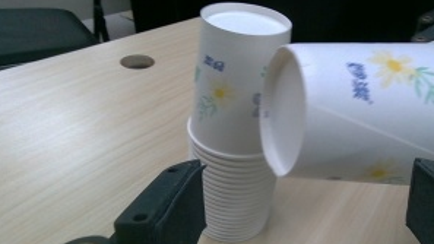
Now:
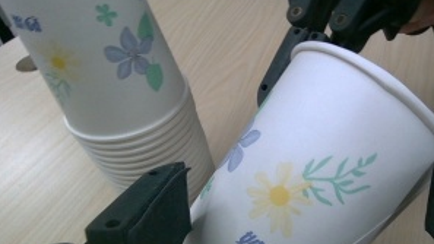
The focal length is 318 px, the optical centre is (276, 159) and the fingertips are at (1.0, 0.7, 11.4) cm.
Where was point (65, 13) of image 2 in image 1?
[244, 66]
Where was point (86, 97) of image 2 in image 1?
[223, 121]
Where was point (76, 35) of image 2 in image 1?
[243, 80]
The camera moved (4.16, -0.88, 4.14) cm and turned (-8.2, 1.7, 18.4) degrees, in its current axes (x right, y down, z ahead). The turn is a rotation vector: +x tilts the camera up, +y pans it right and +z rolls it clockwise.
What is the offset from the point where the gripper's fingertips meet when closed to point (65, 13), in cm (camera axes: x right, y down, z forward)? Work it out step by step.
In image 1: (244, 66)
Lens distortion: small
Corrected for the turn = (244, 66) rotated by (8.2, -1.7, -18.4) degrees = (196, 32)
Disparity in x = 196 - 65 = 131 px
Pixels from centre = 196 - 276 = -80 px
Depth = (focal length * move right - pixels from centre * move ahead) / disparity = (318 * 4.16 - (-80) * 4.14) / 131 = (1322.88 - (-331.2)) / 131 = 1654.08 / 131 = 12.6 cm
Right of the camera = (x - centre x) * depth / focal length = (65 - 276) * 12.6 / 318 = -8.4 cm
Down from the camera = (y - centre y) * depth / focal length = (13 - 159) * 12.6 / 318 = -5.8 cm
Offset = (right, down, depth) - fingertips = (-8.4, -5.8, 12.6) - (1.0, 0.7, 11.4) = (-9.4, -6.5, 1.2) cm
Between the fingers? no
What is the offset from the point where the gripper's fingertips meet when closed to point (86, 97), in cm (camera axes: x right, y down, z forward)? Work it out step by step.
In image 1: (223, 121)
Lens distortion: small
Corrected for the turn = (223, 121) rotated by (8.2, -1.7, -18.4) degrees = (195, 95)
Disparity in x = 195 - 86 = 109 px
Pixels from centre = 195 - 276 = -81 px
Depth = (focal length * move right - pixels from centre * move ahead) / disparity = (318 * 4.16 - (-81) * 4.14) / 109 = (1322.88 - (-335.34)) / 109 = 1658.22 / 109 = 15.2 cm
Right of the camera = (x - centre x) * depth / focal length = (86 - 276) * 15.2 / 318 = -9.1 cm
Down from the camera = (y - centre y) * depth / focal length = (97 - 159) * 15.2 / 318 = -3.0 cm
Offset = (right, down, depth) - fingertips = (-9.1, -3.0, 15.2) - (1.0, 0.7, 11.4) = (-10.1, -3.7, 3.8) cm
Between the fingers? no
